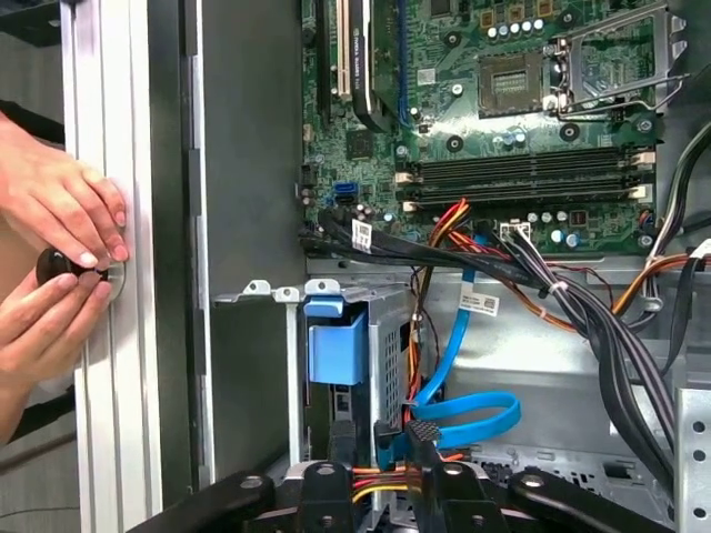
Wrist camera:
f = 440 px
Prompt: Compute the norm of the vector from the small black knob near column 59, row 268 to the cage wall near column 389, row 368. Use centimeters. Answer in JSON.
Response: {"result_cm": 34.0}

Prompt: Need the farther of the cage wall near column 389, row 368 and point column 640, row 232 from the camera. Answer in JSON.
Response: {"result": "point column 640, row 232"}

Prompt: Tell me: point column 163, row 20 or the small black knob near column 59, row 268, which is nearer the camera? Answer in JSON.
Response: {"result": "point column 163, row 20"}

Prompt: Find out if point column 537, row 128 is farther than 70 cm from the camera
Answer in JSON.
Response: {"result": false}

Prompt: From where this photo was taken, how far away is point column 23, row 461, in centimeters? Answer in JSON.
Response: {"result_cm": 113.9}

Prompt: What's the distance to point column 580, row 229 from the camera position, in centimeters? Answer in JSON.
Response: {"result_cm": 28.6}

